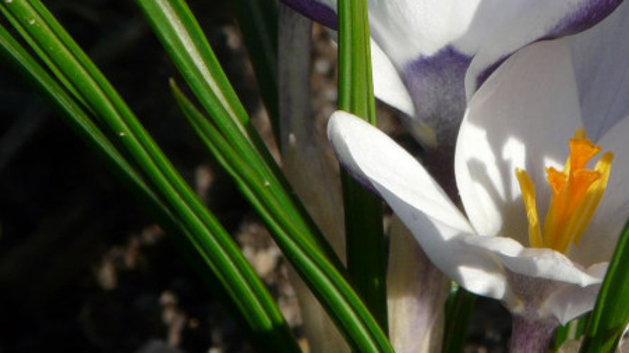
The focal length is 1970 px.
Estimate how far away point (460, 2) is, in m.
0.166
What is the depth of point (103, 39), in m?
0.275
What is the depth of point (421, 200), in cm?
16.6
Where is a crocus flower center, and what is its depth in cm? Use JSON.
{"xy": [566, 194], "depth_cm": 17.2}
